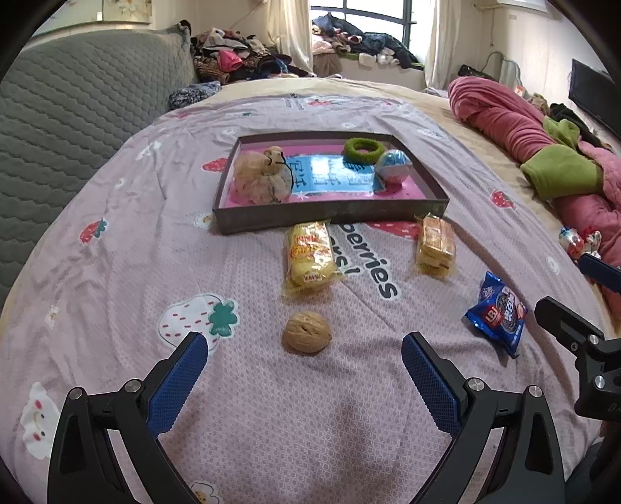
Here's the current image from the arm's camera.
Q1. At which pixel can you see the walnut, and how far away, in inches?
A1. (307, 332), 6.8 inches

